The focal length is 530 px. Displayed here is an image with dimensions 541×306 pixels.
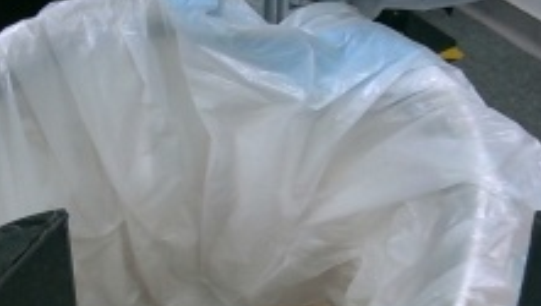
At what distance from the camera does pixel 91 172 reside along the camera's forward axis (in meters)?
0.250

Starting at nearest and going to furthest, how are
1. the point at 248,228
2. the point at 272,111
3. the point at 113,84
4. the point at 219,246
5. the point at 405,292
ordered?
the point at 405,292 → the point at 272,111 → the point at 113,84 → the point at 248,228 → the point at 219,246

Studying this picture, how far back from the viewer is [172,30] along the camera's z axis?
0.216 m

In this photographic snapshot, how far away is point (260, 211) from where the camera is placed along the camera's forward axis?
0.254m

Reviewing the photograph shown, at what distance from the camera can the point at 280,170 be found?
0.226 m

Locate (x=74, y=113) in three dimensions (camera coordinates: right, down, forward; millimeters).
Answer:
(-85, -17, 230)

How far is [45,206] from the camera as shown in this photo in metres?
0.238

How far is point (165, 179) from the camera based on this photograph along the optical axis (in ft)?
0.851

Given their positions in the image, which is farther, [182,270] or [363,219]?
[182,270]

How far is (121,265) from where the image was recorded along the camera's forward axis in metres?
0.295

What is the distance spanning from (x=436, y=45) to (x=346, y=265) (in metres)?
1.513

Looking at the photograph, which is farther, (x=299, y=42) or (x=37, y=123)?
(x=37, y=123)

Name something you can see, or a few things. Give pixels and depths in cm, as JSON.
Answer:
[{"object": "thin plastic bag", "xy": [221, 138], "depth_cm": 23.6}]

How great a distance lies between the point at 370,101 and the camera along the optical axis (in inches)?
7.33

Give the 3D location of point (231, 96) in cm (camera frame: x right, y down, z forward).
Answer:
(-1.6, -2.2, 21.4)

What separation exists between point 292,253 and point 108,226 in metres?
0.097

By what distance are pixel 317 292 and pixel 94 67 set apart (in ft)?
0.488

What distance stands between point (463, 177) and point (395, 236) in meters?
0.038
